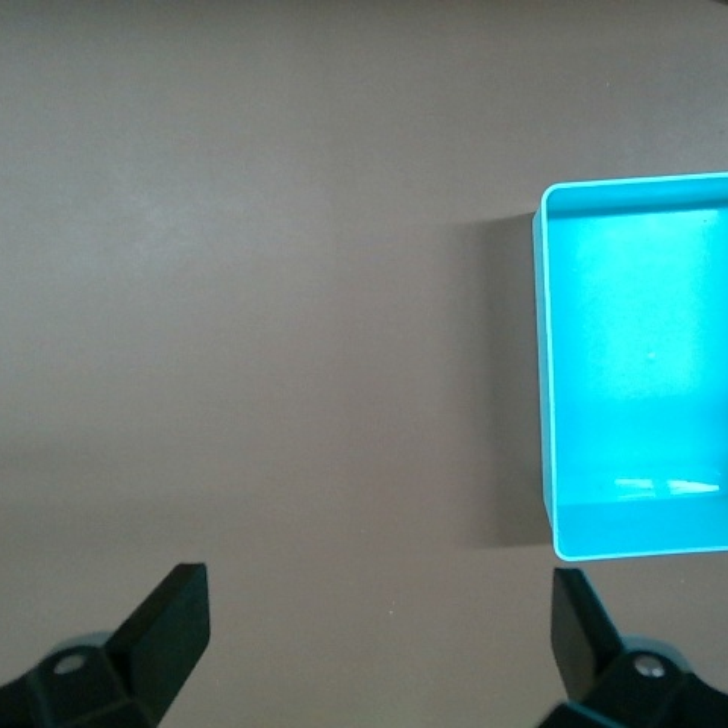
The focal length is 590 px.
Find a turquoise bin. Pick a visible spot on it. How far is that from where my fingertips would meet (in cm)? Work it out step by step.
Where the fingertips would meet: pixel (386, 580), depth ~ 16.4 cm
Turquoise bin: pixel (689, 288), depth ~ 57.6 cm
Forward = object depth - fingertip depth = 57.6 - 16.4 = 41.2 cm
Right of the fingertips ~ 27.1 cm
Down from the fingertips ~ -13.6 cm
Total distance = sqrt(forward**2 + right**2 + down**2) = sqrt(41.2**2 + 27.1**2 + (-13.6)**2) = 51.2 cm
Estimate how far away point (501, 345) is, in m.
0.59
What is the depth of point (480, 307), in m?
0.58
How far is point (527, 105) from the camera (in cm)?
55.2
